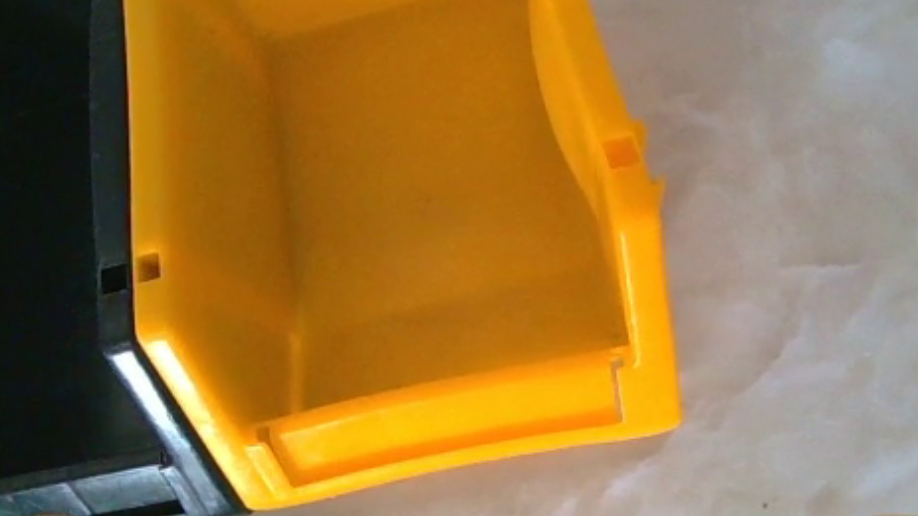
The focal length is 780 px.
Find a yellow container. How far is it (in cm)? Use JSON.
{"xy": [399, 274], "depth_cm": 25.4}
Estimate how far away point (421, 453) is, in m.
0.20
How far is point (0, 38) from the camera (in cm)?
26.4
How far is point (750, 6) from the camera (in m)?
0.26
